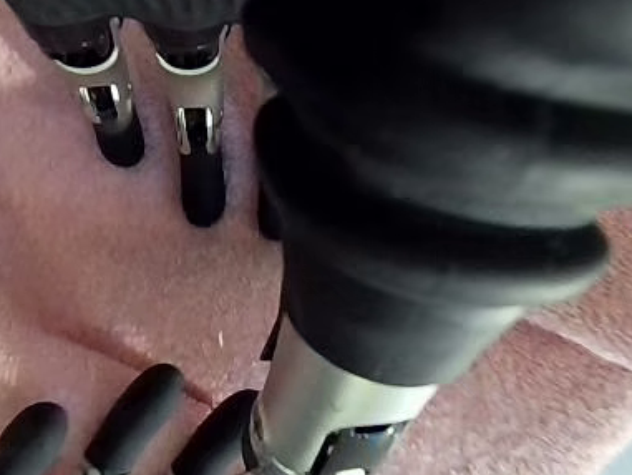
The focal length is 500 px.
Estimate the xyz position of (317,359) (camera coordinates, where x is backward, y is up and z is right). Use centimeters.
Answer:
(-7.3, -1.8, 0.0)

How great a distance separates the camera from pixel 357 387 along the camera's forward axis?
7.3cm

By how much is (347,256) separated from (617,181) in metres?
0.028

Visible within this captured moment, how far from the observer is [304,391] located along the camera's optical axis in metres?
0.078

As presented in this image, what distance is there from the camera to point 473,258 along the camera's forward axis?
0.056 metres

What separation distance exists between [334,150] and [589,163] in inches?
0.98

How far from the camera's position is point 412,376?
71 mm

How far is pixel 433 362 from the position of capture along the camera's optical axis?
69mm

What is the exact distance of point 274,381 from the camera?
8.3cm

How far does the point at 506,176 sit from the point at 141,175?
116 mm

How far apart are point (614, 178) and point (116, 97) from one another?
4.27 inches

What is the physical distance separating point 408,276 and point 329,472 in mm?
45

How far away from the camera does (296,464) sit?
86 millimetres

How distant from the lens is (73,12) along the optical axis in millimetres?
80

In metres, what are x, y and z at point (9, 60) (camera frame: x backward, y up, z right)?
(-0.143, 0.053, -0.092)

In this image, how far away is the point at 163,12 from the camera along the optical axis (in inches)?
3.00

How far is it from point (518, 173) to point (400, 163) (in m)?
0.011

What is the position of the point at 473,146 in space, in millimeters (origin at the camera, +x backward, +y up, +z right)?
(-51, 9, 15)
